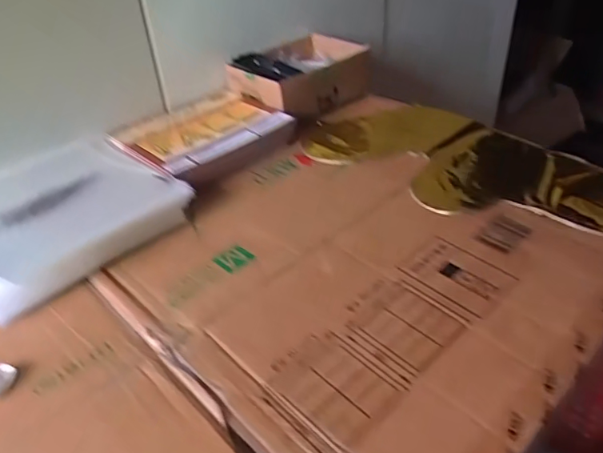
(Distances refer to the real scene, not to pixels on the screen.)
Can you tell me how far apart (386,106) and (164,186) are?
37.5cm

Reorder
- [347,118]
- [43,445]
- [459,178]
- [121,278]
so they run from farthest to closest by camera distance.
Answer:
[347,118] > [459,178] > [121,278] > [43,445]

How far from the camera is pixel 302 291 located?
476mm

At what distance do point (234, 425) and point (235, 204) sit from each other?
11.16 inches

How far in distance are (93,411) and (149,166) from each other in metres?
0.317

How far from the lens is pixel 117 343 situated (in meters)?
0.441

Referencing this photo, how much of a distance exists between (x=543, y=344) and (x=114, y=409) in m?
0.340

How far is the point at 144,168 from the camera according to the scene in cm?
62.3

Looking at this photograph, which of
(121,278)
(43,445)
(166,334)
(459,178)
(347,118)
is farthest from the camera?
(347,118)

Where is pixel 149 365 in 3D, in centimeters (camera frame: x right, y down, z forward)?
(-12.3, 11.2, 41.9)

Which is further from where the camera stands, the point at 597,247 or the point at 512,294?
the point at 597,247

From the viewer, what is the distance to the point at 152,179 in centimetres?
60.2

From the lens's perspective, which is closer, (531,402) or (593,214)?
(531,402)

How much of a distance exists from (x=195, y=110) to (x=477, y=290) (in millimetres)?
486

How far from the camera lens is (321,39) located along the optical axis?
86.3 cm

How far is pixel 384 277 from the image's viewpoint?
0.483 meters

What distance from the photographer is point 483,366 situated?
0.406 metres

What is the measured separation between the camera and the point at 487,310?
452 millimetres

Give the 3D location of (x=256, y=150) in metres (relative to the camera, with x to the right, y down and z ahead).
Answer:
(-0.058, -0.098, 0.666)

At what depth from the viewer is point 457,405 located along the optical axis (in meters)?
0.380

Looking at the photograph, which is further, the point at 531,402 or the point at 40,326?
the point at 40,326

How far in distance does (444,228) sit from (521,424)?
0.223 m

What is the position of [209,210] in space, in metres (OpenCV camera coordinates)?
(-0.104, -0.019, 0.590)
